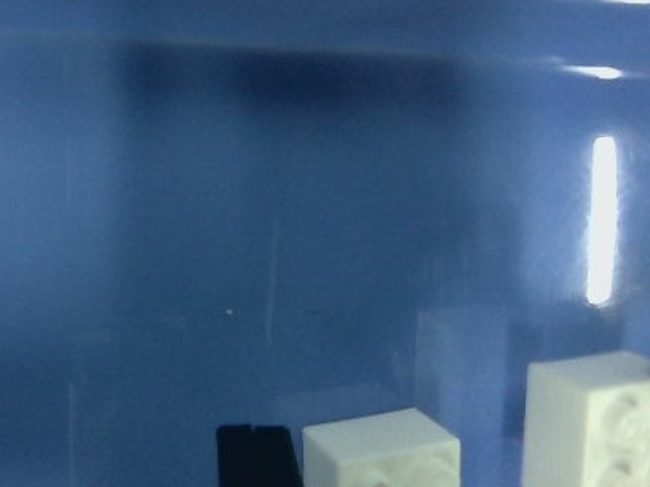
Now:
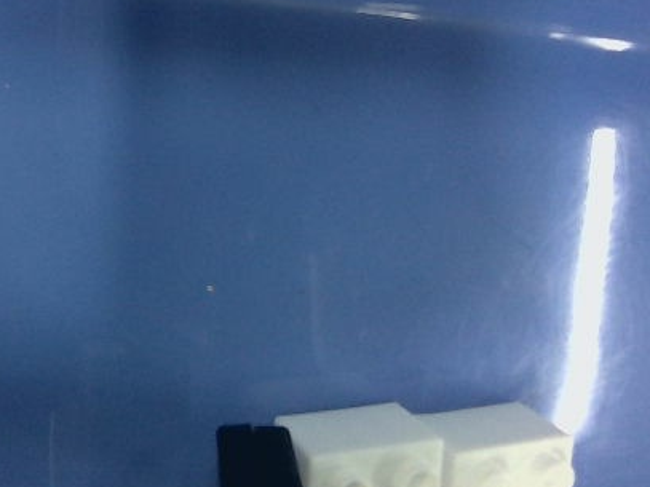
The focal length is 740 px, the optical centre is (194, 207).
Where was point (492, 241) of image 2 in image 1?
[493, 258]
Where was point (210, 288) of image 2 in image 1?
[234, 312]
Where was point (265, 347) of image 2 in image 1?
[288, 365]
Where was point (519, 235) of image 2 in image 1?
[518, 251]
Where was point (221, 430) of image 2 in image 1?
on the gripper
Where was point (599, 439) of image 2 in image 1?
hidden
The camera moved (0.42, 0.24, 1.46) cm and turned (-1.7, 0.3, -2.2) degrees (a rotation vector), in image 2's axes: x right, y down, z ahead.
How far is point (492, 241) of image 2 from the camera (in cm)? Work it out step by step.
Same point in image 1: (493, 258)
Lens distortion: small
Without the rotation = (493, 258) rotated by (1.7, -0.3, 2.2) degrees = (486, 247)
Parallax in x = 486 - 492 = -6 px, too small to triangulate
Estimated depth ≈ 18.0 cm
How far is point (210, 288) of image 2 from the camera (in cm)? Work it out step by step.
Same point in image 1: (234, 312)
Lens distortion: small
Without the rotation = (234, 312) rotated by (1.7, -0.3, 2.2) degrees = (226, 291)
Parallax in x = 226 - 210 = 16 px
Pixels from centre = 226 - 194 = 32 px
Depth = (focal length * move right - pixels from centre * move ahead) / parallax = (740 * 0.42 - 32 * 1.46) / 16 = (310.8 - 46.72) / 16 = 264.08 / 16 = 16.5 cm
